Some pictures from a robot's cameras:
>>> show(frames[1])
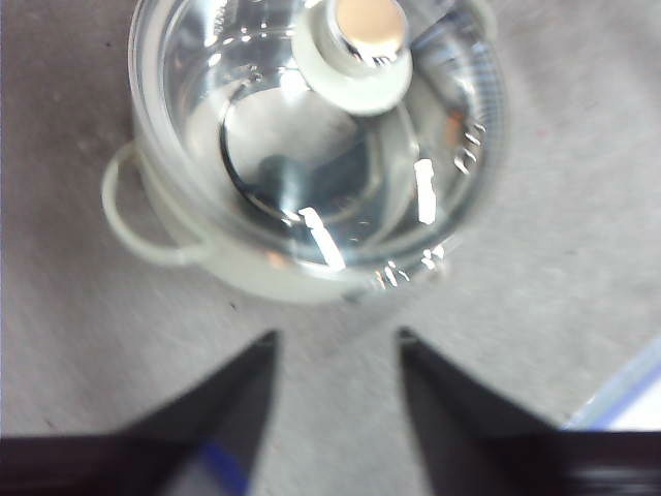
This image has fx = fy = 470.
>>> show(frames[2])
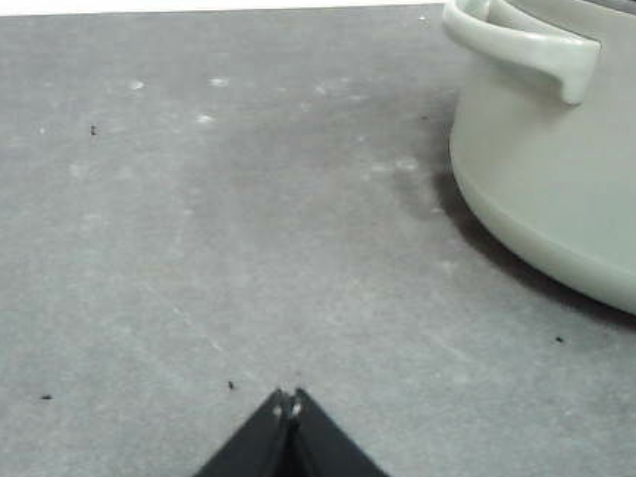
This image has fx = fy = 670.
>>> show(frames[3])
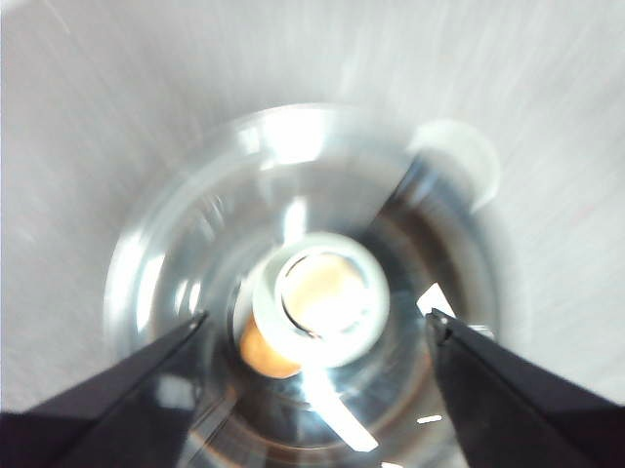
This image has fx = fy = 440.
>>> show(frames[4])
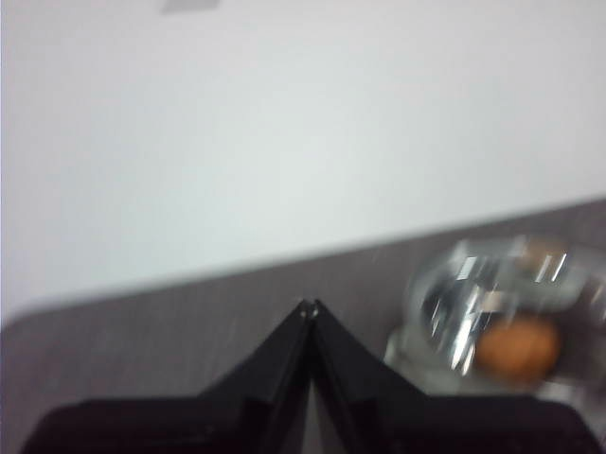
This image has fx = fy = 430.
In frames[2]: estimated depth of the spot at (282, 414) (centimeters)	11.5
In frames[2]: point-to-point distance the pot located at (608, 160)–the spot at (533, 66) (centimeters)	4.8
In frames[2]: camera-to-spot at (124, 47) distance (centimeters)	59.7
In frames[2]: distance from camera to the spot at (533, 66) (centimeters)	26.2
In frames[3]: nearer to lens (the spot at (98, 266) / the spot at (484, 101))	spot at (98, 266)
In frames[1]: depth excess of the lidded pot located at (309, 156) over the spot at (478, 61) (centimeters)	8.6
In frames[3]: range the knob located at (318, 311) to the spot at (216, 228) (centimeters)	12.4
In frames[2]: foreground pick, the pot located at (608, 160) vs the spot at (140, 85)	pot located at (608, 160)
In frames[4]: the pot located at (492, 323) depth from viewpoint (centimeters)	47.9
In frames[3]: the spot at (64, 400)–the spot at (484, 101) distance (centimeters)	49.0
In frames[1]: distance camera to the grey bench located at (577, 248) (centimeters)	49.8
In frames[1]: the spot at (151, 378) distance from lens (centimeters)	35.8
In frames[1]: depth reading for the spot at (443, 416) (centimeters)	9.1
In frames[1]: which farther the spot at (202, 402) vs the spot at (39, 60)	spot at (39, 60)
